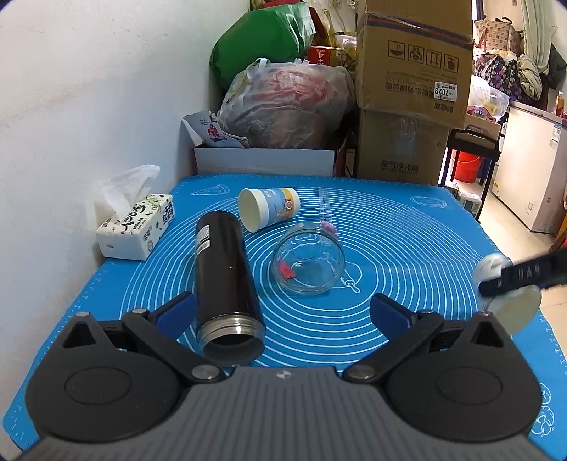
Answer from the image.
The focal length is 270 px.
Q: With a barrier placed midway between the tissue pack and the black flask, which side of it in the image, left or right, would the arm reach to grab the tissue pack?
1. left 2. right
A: 1
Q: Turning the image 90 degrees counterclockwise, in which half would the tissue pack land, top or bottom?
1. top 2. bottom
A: 2
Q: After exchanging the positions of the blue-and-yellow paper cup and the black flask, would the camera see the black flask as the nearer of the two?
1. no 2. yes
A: 1
